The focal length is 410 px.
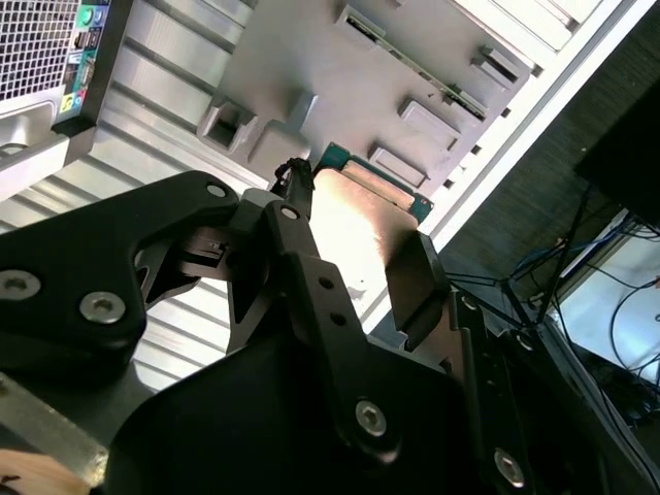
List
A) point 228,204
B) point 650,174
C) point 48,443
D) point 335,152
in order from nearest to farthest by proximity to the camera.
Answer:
1. point 48,443
2. point 228,204
3. point 335,152
4. point 650,174

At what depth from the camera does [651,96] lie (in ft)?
3.638

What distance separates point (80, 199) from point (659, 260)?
1.515 meters

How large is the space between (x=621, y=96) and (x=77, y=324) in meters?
1.426

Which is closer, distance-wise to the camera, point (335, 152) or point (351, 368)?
point (351, 368)

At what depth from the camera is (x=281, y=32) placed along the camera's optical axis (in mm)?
327

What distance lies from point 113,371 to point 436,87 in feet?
1.115

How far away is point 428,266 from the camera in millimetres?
138

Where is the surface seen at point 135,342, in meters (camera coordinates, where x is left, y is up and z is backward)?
(0.031, -0.016, -0.066)

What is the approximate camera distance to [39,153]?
292mm

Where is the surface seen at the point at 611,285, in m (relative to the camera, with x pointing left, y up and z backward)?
(-0.901, -0.130, -1.290)

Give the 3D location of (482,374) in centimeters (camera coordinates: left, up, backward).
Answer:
(-3.4, -2.9, -8.9)

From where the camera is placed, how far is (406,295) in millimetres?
143

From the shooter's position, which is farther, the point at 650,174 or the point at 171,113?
the point at 650,174

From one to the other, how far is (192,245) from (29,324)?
0.160ft

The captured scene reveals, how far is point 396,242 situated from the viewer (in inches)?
6.17

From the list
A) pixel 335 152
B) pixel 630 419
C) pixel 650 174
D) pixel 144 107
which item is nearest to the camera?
pixel 335 152

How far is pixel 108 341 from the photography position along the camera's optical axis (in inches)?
2.43

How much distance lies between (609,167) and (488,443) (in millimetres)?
1324

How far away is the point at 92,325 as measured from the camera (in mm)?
62

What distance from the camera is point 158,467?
0.171ft

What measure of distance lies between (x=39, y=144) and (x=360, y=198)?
0.903 feet

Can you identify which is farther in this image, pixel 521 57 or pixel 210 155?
pixel 210 155
